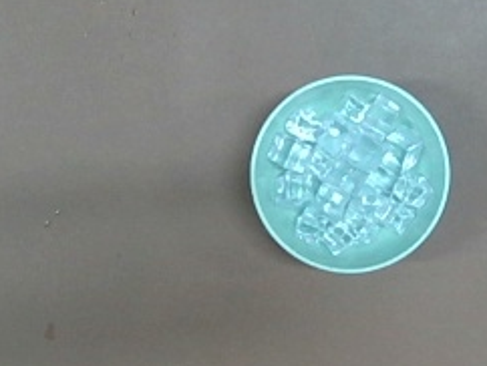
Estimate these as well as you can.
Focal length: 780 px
Input: How wide does the green bowl at <322, 95> measure in centimetres? Format: JSON
Output: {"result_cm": 13.5}
Input: Camera distance of the green bowl at <322, 95> in centimetres? Format: JSON
Output: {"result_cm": 53.7}
